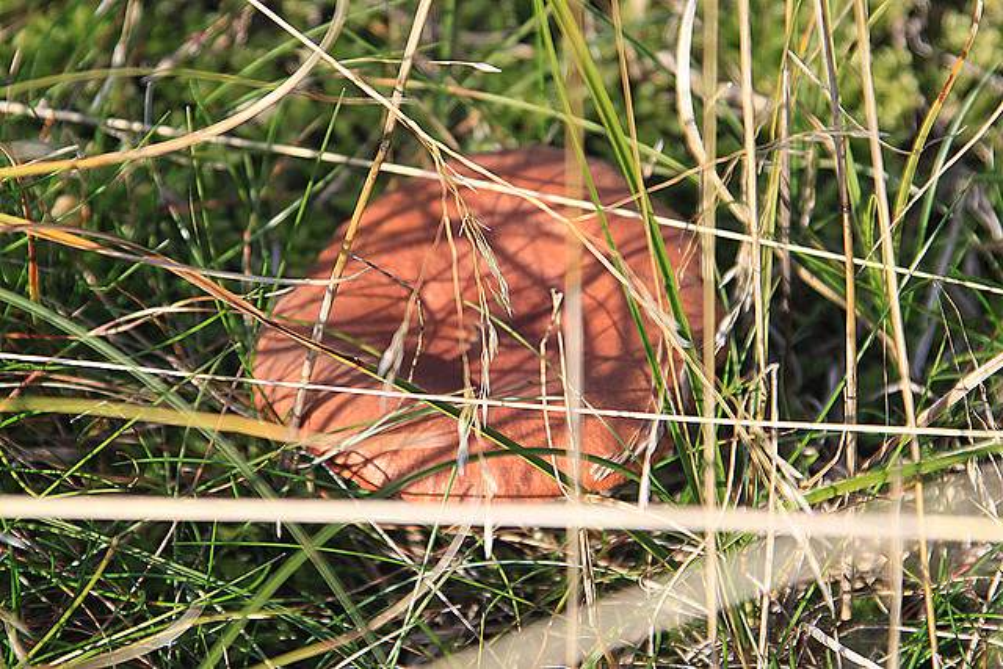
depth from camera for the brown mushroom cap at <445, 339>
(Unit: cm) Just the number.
24.7
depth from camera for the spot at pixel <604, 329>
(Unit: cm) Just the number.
24.1
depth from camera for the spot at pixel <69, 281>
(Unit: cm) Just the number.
28.7
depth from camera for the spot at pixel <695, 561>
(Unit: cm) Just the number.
23.1
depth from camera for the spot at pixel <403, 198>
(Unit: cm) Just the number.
26.4
